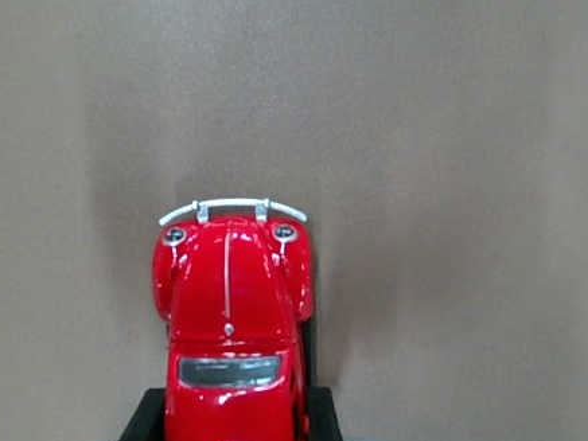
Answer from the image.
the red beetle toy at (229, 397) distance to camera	128 mm
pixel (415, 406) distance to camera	162 mm
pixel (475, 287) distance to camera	158 mm
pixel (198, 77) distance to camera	150 mm
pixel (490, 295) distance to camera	158 mm
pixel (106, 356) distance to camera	160 mm
